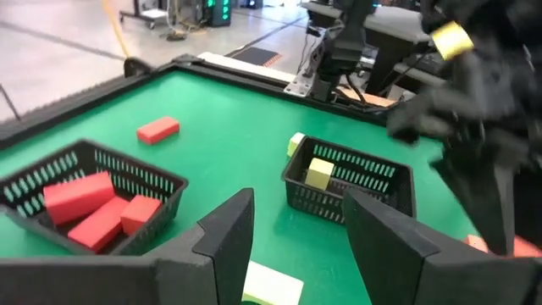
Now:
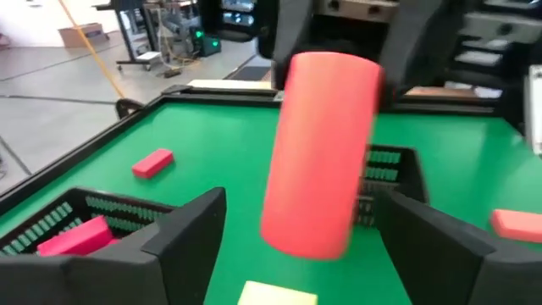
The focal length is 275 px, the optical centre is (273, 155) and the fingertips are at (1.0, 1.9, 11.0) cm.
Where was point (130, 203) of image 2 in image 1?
[138, 166]
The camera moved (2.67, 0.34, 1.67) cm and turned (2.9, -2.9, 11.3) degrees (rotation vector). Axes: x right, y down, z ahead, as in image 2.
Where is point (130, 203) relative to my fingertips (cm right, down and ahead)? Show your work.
In image 1: (138, 166)
Lens distortion: small
Corrected for the turn = (138, 166) rotated by (-2.9, 2.9, -11.3) degrees = (160, 204)
Shift in x = 160 - 130 = 30 px
Pixels from centre = 160 - 273 = -113 px
Depth = (focal length * move right - pixels from centre * move ahead) / shift = (275 * 2.67 - (-113) * 1.67) / 30 = (734.25 - (-188.71)) / 30 = 922.96 / 30 = 30.8 cm
Right of the camera = (x - centre x) * depth / focal length = (130 - 273) * 30.8 / 275 = -16.0 cm
Down from the camera = (y - centre y) * depth / focal length = (203 - 155) * 30.8 / 275 = 5.4 cm
From the fingertips = (right, down, depth) - fingertips = (-16.0, 5.4, 30.8) - (1.0, 1.9, 11.0) = (-17.0, 3.5, 19.8) cm
Between the fingers? no
